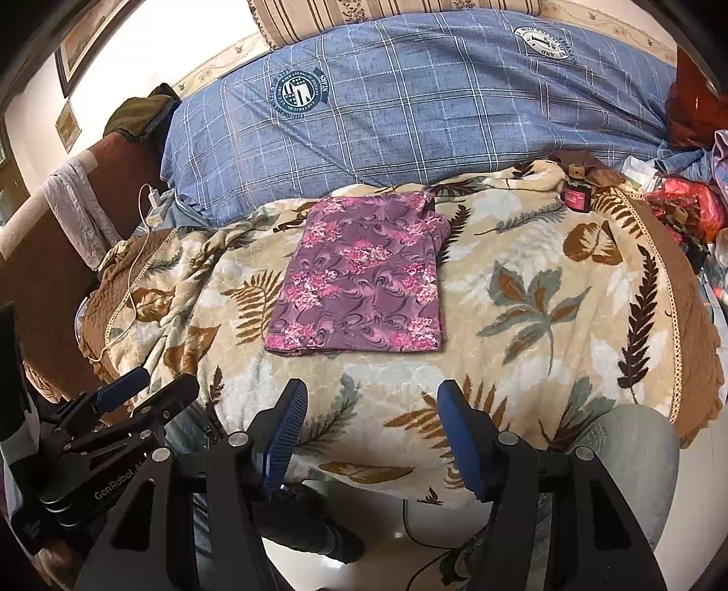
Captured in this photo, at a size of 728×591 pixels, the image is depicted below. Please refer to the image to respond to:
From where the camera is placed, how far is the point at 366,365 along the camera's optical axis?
32.3cm

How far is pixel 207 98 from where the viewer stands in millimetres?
507

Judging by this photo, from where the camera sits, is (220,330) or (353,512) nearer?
(220,330)

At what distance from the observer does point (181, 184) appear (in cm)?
61.5

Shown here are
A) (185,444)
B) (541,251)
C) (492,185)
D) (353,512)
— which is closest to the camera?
(185,444)

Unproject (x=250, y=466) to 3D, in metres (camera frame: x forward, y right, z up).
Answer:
(0.071, -0.037, -0.049)

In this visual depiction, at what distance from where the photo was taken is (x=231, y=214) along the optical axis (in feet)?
2.14

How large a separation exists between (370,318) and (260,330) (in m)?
0.18

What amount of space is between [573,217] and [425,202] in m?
0.27

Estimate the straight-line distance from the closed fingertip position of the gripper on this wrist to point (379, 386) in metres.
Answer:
0.18

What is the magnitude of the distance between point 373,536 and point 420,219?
0.67 meters

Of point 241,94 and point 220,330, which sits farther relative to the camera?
point 241,94

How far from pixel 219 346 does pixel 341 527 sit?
48.0 centimetres

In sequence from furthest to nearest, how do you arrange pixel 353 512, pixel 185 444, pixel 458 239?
pixel 353 512 → pixel 458 239 → pixel 185 444

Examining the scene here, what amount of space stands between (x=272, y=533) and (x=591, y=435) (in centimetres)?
46.0

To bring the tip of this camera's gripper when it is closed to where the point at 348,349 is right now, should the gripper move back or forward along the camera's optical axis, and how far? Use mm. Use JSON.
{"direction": "forward", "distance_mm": 191}

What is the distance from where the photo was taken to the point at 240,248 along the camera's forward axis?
0.51 metres

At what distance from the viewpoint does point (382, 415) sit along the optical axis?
0.29 metres

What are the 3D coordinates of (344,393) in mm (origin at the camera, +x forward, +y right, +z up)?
(311, -30, -96)

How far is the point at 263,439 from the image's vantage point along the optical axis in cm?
8.0

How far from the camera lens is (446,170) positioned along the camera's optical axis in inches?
19.98

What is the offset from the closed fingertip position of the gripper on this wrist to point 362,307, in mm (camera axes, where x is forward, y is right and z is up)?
(189, -9, 39)

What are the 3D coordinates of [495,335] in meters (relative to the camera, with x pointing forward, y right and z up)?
(0.294, 0.142, -0.029)

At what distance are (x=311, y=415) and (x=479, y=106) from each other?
2.032 feet

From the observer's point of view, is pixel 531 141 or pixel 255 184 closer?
pixel 531 141

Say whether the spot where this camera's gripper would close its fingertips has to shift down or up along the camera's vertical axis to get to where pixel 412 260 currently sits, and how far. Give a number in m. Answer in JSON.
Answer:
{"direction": "up", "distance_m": 0.099}

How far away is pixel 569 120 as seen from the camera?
374 mm
